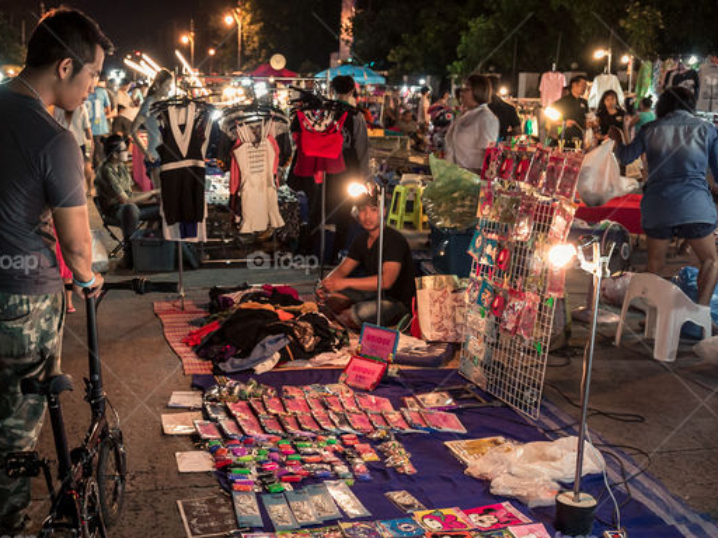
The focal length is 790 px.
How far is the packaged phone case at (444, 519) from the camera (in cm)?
415.2
